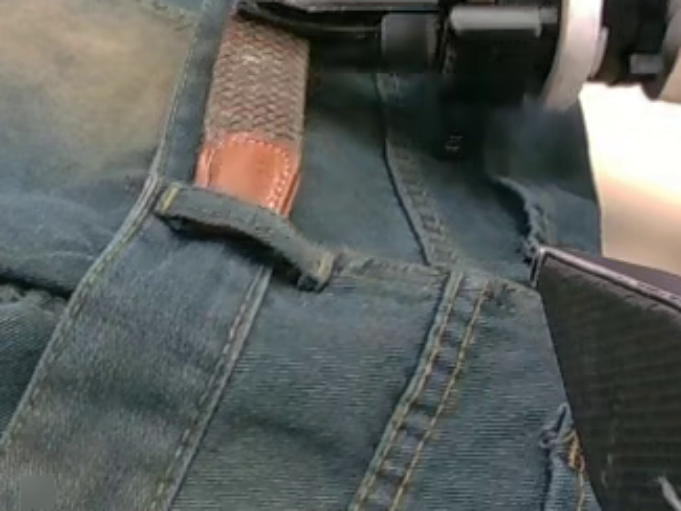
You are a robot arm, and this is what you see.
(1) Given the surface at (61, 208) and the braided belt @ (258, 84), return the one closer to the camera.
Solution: It looks like the surface at (61, 208) is nearer.
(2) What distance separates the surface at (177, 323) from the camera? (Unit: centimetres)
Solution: Close to 24 cm.
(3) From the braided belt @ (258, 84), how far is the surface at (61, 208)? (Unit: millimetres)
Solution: Just about 89 mm.
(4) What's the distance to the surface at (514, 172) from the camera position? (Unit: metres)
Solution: 0.34 m from the camera.
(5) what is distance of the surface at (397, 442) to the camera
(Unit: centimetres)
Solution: Roughly 23 cm.
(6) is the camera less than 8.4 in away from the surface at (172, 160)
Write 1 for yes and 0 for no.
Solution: 0
